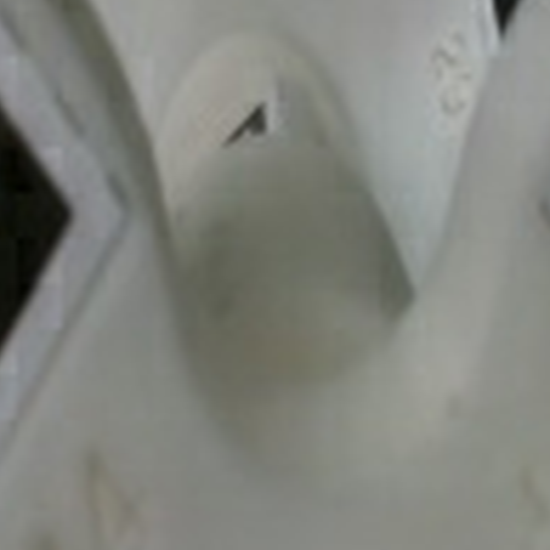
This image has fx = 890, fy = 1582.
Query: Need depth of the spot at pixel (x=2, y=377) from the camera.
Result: About 62 mm from the camera.
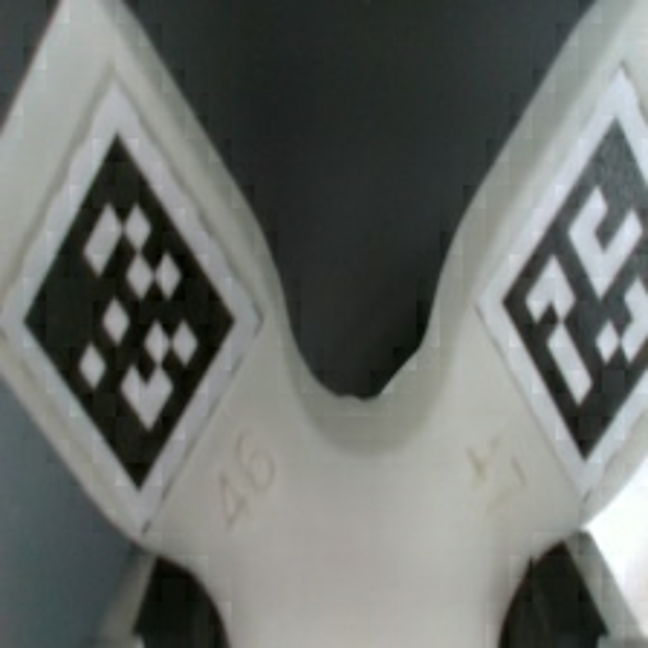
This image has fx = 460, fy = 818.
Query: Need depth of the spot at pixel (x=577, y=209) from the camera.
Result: About 61 mm from the camera.
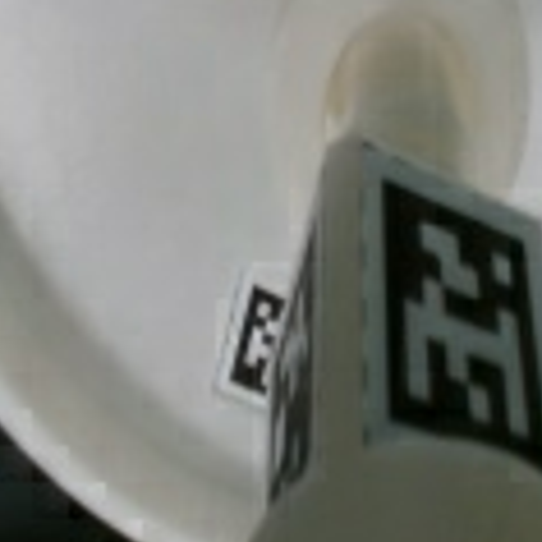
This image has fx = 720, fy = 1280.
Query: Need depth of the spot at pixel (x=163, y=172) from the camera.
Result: About 157 mm from the camera.
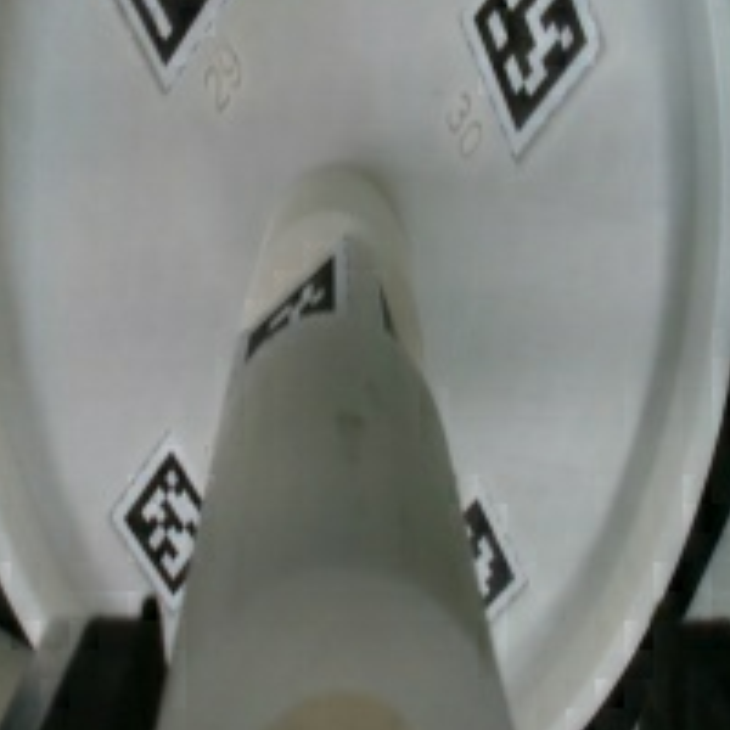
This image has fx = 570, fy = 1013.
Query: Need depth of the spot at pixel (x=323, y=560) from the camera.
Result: About 61 mm from the camera.
